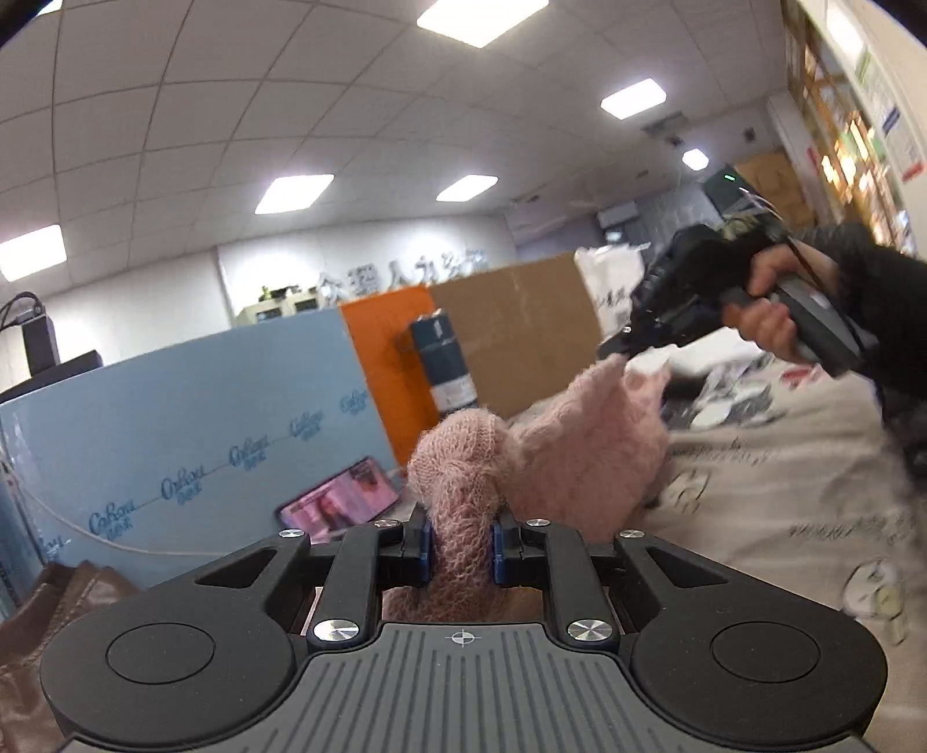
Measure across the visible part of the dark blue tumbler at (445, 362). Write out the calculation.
Real size ≈ 6.4 cm
Edge pixels: (424, 370), (464, 356)
Size in pixels = √((464 - 424)² + (370 - 356)²) = 42 px
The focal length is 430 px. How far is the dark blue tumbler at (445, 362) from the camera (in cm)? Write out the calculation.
Distance = focal length · real size / size in pixels = 430 · 6.4 / 42 = 65.5 cm
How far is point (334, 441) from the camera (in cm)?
51.7
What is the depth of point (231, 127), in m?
1.970
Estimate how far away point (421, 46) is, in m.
1.899
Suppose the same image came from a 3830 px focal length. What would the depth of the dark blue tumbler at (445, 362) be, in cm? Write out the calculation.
Distance = focal length · real size / size in pixels = 3830 · 6.4 / 42 = 583.6 cm
